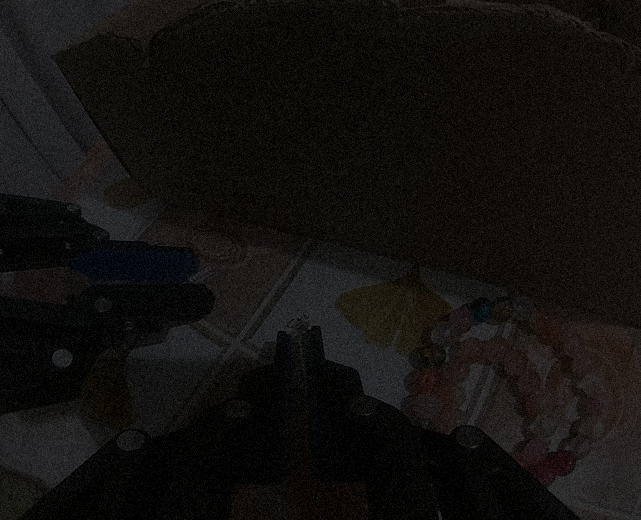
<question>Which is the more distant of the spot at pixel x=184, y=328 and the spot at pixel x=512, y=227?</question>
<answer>spot at pixel x=184, y=328</answer>
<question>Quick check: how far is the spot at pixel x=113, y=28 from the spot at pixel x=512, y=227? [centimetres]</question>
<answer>21.0</answer>
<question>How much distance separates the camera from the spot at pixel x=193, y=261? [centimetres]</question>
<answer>15.6</answer>
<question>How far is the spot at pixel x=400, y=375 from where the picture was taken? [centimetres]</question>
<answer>12.0</answer>
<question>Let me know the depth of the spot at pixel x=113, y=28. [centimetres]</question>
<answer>12.9</answer>
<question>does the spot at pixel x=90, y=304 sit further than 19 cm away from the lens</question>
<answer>no</answer>
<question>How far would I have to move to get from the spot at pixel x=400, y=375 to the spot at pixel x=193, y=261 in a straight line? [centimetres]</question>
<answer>10.5</answer>
